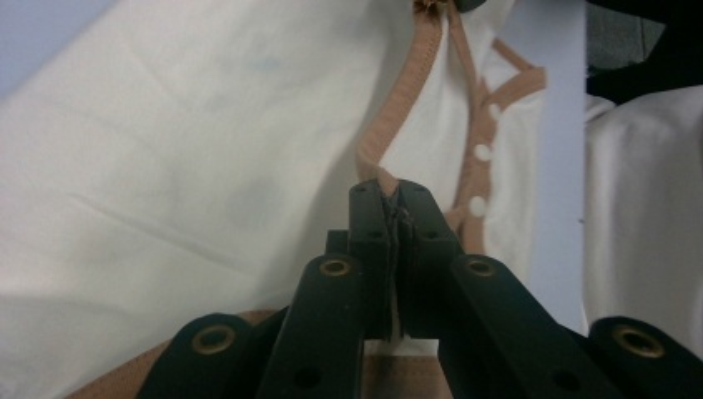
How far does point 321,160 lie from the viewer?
0.511 ft

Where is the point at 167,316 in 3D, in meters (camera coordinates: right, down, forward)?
(-0.062, 0.039, 0.120)

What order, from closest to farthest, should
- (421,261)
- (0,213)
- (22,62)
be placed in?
(421,261) < (0,213) < (22,62)

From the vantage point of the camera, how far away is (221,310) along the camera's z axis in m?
0.124

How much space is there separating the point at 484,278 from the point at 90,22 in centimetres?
20.0

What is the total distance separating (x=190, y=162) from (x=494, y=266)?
121 millimetres

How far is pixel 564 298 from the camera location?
0.150 meters

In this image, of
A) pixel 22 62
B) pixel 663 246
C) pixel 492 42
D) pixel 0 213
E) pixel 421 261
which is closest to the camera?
pixel 421 261

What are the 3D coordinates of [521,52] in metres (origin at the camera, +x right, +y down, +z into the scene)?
(0.100, -0.087, 0.212)

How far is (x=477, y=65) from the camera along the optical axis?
192mm

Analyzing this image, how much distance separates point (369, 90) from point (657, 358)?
0.151 m

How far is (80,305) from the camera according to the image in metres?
0.117

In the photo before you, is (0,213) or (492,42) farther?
(492,42)

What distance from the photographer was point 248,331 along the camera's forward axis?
2.37 inches

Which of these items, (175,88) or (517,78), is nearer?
(175,88)

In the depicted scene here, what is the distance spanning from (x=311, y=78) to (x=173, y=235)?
0.310 ft

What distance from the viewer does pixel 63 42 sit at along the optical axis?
15.9 cm

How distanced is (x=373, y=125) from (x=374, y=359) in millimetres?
97

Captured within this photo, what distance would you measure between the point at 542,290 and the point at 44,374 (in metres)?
0.178

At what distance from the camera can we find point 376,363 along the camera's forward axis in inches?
3.91

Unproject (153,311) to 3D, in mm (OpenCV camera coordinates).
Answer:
(-66, 37, 120)

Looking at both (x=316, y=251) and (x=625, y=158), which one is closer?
(x=316, y=251)

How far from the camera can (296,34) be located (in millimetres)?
185
